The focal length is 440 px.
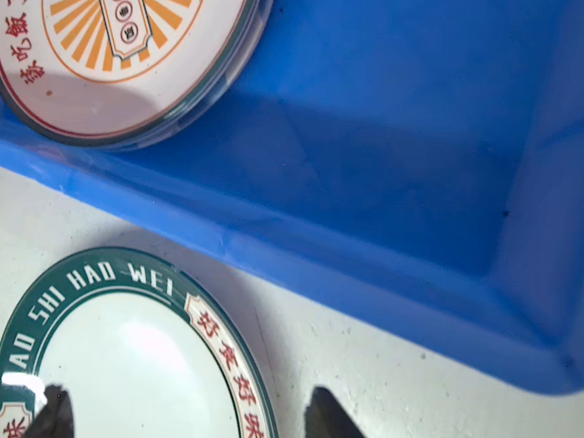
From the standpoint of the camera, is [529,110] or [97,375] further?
[97,375]

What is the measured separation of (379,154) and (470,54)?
0.06 m

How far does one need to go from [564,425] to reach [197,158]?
0.20m

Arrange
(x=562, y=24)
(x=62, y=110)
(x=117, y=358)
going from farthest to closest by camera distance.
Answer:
(x=117, y=358) > (x=62, y=110) > (x=562, y=24)

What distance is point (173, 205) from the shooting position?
159mm

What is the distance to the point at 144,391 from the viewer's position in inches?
10.47

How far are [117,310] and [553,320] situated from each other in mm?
218

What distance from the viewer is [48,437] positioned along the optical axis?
0.07 meters

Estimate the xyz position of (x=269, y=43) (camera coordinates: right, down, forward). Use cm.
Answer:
(-1.4, -9.4, 24.7)

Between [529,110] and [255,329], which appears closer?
[529,110]

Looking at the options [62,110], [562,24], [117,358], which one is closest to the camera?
[562,24]

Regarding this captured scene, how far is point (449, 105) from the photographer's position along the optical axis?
0.23 metres

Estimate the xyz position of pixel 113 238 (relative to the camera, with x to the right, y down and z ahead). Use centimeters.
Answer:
(-11.7, 1.3, 27.5)

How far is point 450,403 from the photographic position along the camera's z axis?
0.769 feet

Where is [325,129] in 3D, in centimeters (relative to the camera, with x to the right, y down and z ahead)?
(1.6, -4.5, 24.1)

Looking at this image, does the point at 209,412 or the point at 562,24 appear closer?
the point at 562,24

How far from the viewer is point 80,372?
278 millimetres

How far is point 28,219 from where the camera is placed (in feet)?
0.96

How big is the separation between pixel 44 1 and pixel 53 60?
0.137ft

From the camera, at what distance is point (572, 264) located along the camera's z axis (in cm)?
14.2

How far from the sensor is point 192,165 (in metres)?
0.26

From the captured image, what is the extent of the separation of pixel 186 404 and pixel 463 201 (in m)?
0.18

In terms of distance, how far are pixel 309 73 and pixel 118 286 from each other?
16.3cm
